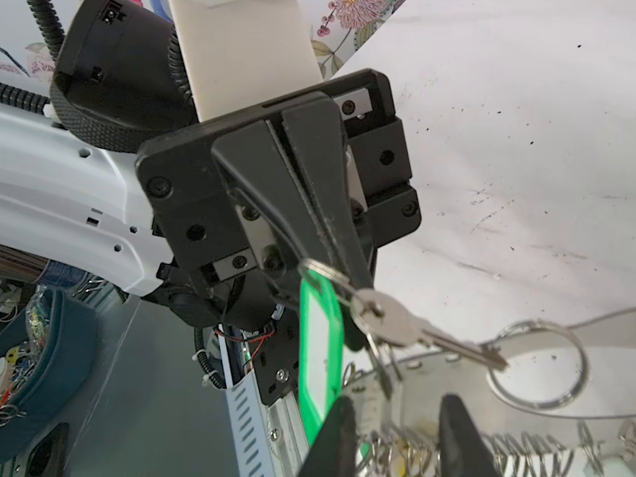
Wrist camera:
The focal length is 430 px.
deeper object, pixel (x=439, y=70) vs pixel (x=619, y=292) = Pixel (x=439, y=70)
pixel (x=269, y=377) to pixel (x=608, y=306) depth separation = 18.8 centimeters
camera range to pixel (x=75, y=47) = 21.4 centimeters
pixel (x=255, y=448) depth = 46.2 centimeters
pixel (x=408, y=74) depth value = 53.4 centimeters
